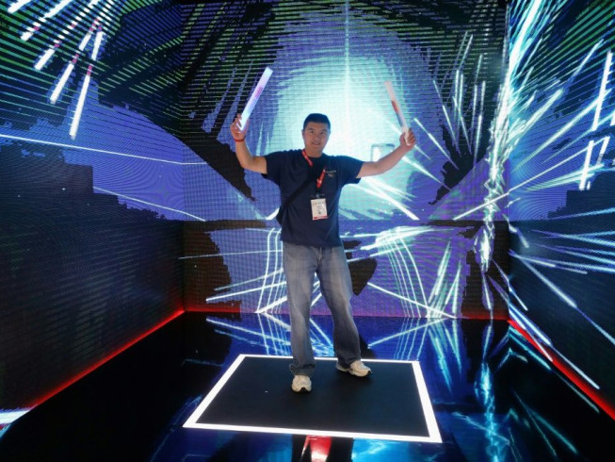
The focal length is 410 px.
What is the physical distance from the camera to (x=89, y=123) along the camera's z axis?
2897 mm

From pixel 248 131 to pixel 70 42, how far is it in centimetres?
166

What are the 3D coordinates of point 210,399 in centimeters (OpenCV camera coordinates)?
(-58, 100, 244)

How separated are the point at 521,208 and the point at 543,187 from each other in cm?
51

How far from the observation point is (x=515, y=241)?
11.9 feet

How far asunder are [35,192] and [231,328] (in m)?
1.95

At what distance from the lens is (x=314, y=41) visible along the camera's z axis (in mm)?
3918

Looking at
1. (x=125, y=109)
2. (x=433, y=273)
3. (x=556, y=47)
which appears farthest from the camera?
(x=433, y=273)

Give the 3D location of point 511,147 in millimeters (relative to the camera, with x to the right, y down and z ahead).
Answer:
(1871, -763, 3651)

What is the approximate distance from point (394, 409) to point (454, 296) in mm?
1948

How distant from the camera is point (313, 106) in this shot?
394 centimetres

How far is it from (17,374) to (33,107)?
59.5 inches

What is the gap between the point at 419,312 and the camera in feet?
13.1

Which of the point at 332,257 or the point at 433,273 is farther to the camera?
the point at 433,273

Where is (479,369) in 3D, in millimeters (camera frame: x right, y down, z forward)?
(1193, 954, 2767)

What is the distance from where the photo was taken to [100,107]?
3014mm

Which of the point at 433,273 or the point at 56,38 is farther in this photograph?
the point at 433,273

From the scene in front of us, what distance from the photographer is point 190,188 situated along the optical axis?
14.0ft

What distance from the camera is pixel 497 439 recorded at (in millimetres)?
1954

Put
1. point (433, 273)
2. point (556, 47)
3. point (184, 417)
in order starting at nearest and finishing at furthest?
point (184, 417) → point (556, 47) → point (433, 273)

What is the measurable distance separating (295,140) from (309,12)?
1210 mm

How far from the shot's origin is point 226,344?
3.35m
